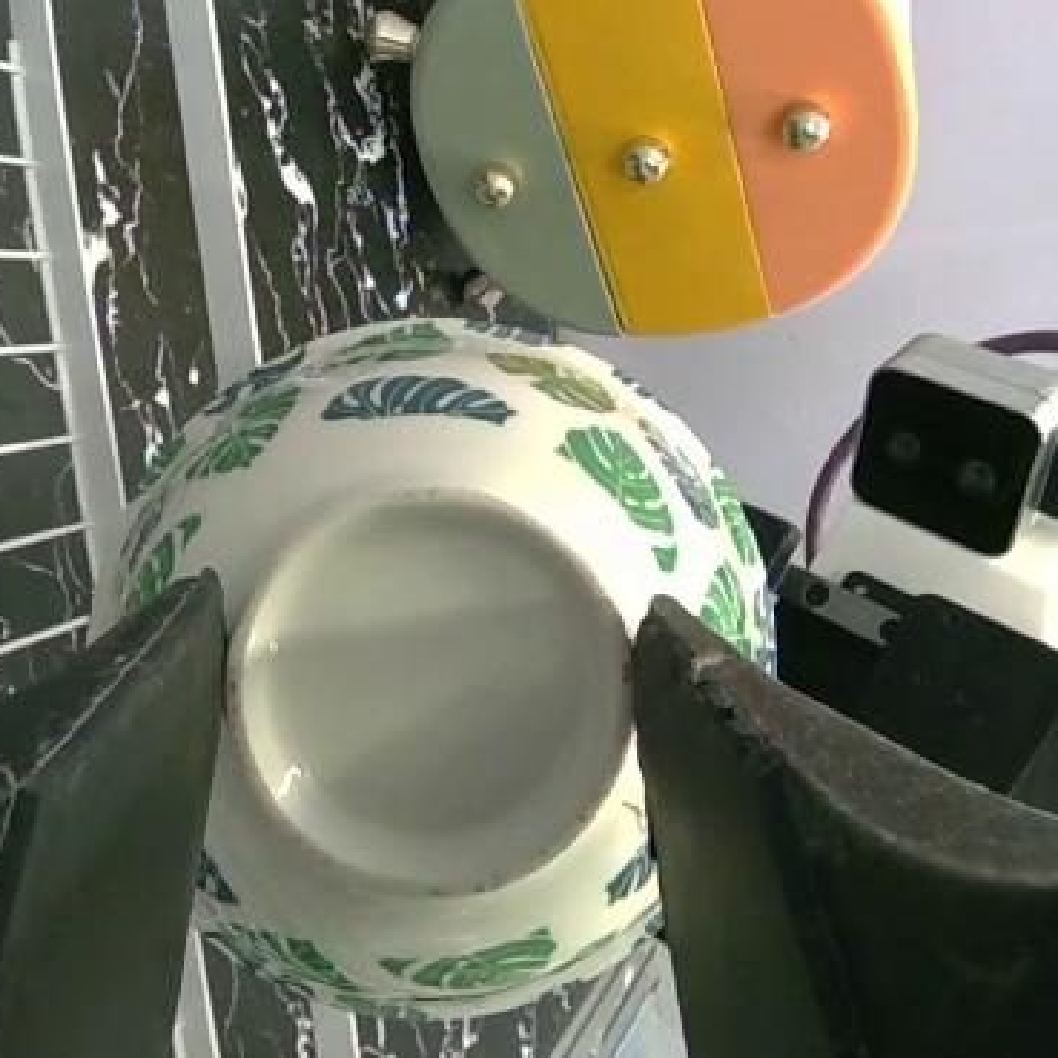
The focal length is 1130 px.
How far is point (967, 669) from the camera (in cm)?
24.0
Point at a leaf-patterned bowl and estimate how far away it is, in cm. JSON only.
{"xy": [440, 514], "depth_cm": 14.7}
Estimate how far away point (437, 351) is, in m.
0.177
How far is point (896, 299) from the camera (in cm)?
75.7
